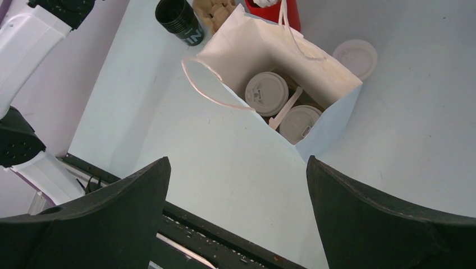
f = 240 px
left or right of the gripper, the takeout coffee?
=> Relative to my fingers, the takeout coffee is on my right.
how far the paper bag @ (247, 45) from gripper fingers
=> Right now, the paper bag is 337 mm from the gripper tips.
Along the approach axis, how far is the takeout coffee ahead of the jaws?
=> The approach-axis offset between the TCP and the takeout coffee is 293 mm.
